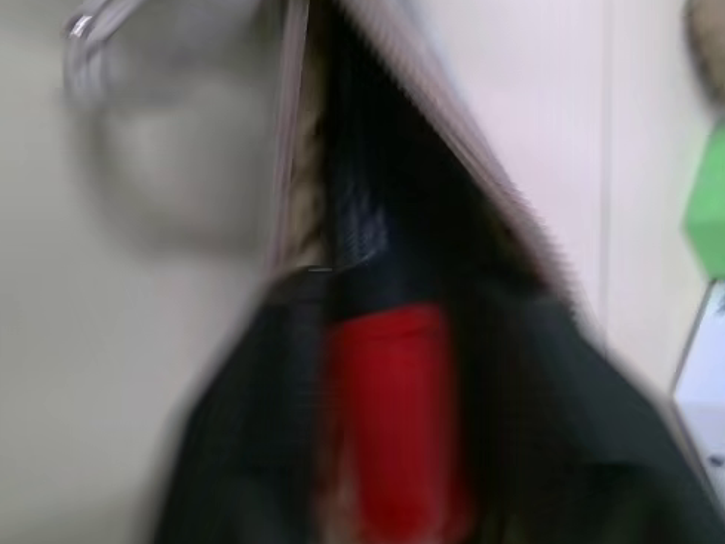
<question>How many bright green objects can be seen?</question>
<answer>Just one</answer>
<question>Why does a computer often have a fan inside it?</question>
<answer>A fan moves air through the computer to keep its parts from overheating.</answer>
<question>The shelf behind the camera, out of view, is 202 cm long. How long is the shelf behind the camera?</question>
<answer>The shelf behind the camera is 202 cm long.</answer>
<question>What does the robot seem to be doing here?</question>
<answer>It seems to be handling a red object at the opening of a zippered pouch or bag.</answer>
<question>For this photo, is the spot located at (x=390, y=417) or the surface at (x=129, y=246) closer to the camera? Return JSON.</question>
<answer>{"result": "spot located at (x=390, y=417)"}</answer>
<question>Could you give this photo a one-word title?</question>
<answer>Unzipped</answer>
